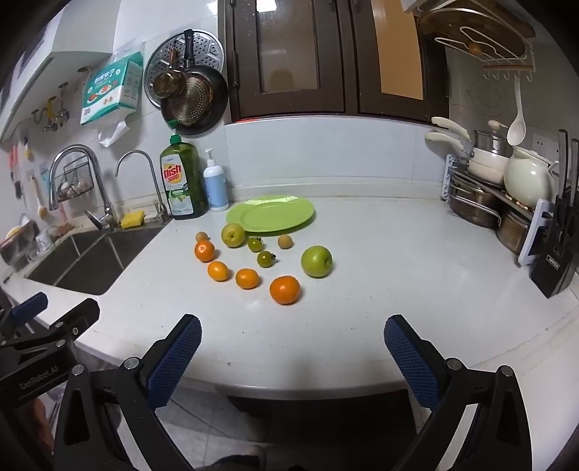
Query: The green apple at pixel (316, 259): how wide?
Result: approx. 50 mm
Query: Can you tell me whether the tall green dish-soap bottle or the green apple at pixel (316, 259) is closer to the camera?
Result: the green apple
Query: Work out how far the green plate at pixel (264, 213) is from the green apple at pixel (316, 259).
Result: approx. 293 mm
